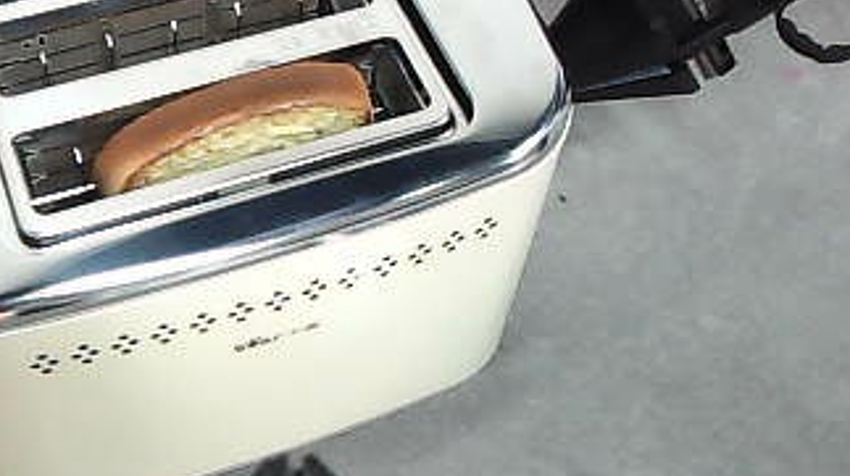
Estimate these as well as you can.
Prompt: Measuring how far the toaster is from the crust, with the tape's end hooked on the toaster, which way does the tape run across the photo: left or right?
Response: right

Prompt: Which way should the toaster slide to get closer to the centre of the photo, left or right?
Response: right

